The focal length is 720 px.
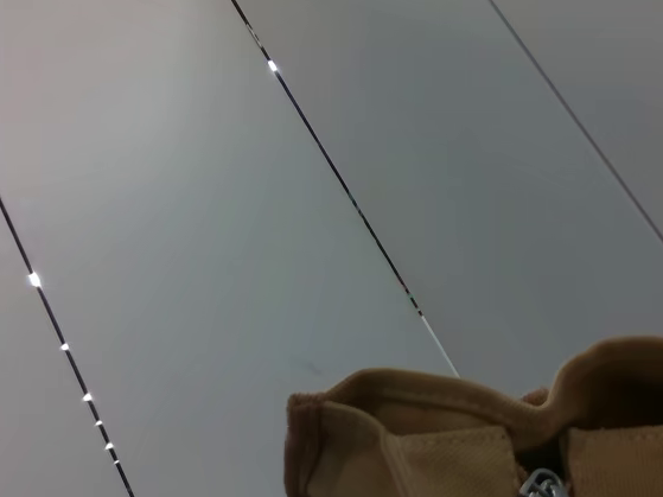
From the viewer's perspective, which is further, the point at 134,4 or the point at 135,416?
the point at 134,4

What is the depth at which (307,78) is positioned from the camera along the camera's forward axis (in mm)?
1031

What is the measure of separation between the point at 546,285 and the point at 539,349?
0.259 feet

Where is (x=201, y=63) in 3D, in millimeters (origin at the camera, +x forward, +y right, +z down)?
(1031, -184, -262)

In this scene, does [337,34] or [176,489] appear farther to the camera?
[337,34]

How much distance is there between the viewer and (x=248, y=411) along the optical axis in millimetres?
831

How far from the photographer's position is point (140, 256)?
0.877m

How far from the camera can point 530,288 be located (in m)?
0.876

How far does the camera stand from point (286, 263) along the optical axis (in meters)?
0.928

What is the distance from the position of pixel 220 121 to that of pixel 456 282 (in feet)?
1.280

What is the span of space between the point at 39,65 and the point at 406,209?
0.512 m

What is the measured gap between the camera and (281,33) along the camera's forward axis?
1053 millimetres

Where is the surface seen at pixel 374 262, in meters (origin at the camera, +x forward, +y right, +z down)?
(0.964, 0.058, 0.019)

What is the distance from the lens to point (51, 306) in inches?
32.33

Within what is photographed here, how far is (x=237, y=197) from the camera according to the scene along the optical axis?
0.952m

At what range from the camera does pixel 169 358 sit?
832 mm

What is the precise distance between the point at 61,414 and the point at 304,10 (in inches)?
24.63

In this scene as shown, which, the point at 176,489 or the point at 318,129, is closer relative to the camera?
the point at 176,489

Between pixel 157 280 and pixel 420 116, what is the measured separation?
396 millimetres

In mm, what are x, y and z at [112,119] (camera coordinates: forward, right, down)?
(952, -284, -168)

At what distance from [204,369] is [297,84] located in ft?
1.445
